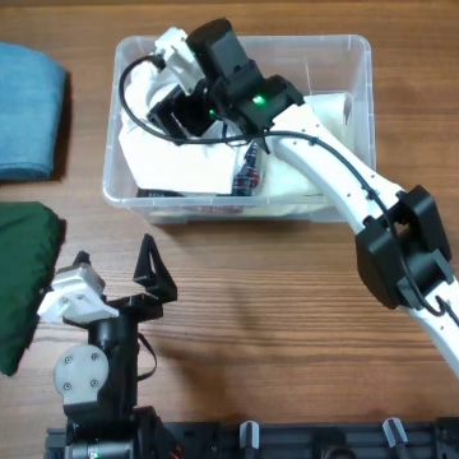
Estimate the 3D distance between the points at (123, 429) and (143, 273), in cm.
17.4
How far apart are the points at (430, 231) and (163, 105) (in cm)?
41.8
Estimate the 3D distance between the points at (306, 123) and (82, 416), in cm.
39.2
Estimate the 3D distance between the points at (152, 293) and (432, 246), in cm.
33.8
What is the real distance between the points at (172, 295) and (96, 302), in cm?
8.9
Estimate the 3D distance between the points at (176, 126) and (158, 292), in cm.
25.2
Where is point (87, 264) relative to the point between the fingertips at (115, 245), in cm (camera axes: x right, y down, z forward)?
-4.1, 2.6, 1.3
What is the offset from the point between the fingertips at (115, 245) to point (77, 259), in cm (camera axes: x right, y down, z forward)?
-4.8, 1.8, -0.5
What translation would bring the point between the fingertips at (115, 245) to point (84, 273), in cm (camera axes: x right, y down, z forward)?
-4.2, 3.7, 0.7
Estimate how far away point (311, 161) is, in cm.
64.2
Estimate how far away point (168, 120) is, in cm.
81.6
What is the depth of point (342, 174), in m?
0.626
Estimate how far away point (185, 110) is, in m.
0.808
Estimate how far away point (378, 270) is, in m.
0.602
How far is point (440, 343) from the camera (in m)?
0.664
